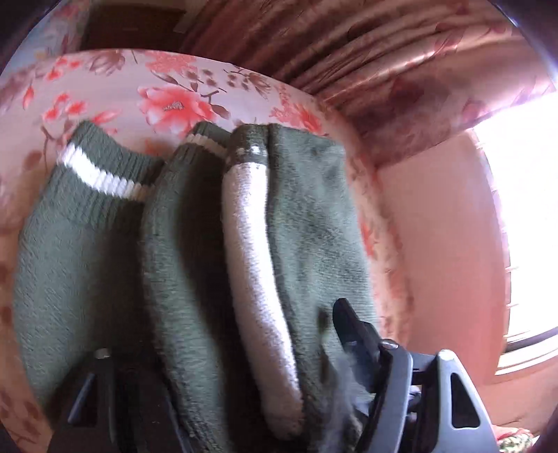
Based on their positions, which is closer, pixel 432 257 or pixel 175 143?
pixel 175 143

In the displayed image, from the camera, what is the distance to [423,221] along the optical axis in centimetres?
44.5

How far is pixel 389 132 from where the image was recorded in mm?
431

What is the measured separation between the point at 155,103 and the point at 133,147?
5.8 cm

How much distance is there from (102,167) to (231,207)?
91 mm

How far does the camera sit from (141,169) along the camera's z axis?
0.367 feet

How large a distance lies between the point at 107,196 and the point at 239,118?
172 millimetres

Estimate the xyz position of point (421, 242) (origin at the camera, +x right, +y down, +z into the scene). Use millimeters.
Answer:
(374, -3, 458)

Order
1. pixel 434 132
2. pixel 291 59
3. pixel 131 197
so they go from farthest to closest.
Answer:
pixel 291 59 → pixel 434 132 → pixel 131 197

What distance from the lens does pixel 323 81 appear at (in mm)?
383

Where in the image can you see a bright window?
(523, 226)

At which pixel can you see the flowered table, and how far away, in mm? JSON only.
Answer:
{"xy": [173, 84], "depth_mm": 161}

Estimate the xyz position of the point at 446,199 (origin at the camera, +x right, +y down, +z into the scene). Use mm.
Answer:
(416, -105, 388)

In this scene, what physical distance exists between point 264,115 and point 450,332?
2.243 ft

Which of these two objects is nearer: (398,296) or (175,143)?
(175,143)

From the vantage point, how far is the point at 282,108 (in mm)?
275

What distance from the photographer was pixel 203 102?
183 millimetres

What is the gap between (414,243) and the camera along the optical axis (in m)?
0.473

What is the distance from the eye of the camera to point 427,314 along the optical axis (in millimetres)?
463
